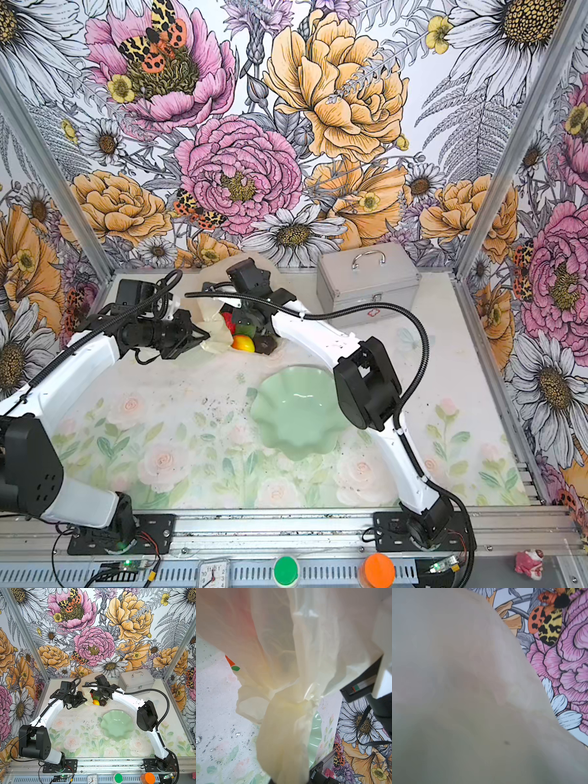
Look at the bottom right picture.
Cam-frame fingertip up/down to face the spotted moth at pixel x=543, y=625:
Up
TCP to the pink peony at pixel x=587, y=682 along tool axis:
15.4 cm
the spotted moth at pixel x=543, y=625 along-axis offset from the jaw tips:
23.6 cm
the pink peony at pixel x=587, y=682 left/right from fingers:
24.1 cm right
